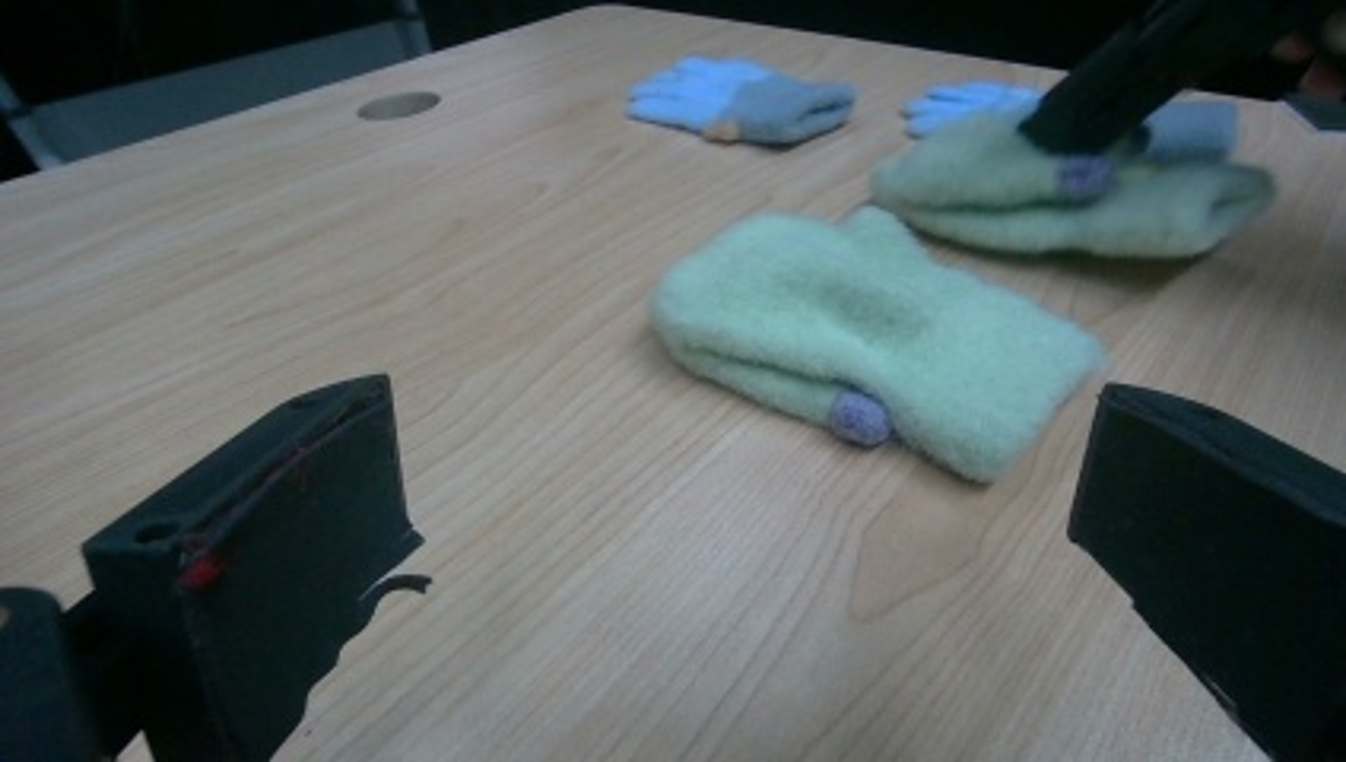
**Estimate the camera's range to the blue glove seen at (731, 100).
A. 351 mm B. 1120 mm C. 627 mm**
A. 351 mm

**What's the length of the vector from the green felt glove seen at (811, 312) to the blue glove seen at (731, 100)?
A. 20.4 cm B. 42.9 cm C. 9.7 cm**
A. 20.4 cm

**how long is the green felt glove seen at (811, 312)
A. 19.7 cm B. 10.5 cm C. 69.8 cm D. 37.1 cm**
B. 10.5 cm

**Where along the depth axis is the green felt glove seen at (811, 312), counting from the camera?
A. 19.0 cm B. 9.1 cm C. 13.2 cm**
A. 19.0 cm

